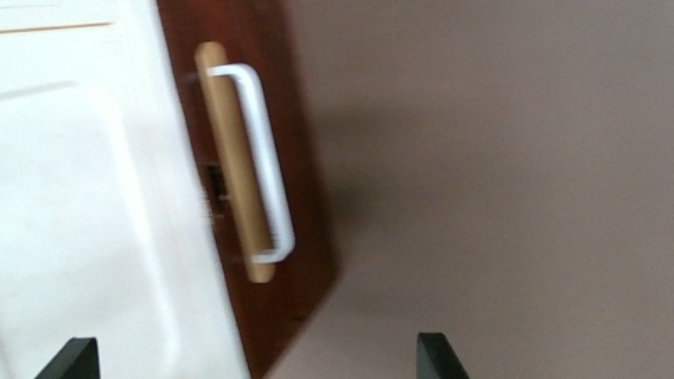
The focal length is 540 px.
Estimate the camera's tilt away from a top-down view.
30 deg
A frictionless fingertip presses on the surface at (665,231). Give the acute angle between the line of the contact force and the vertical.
0 deg
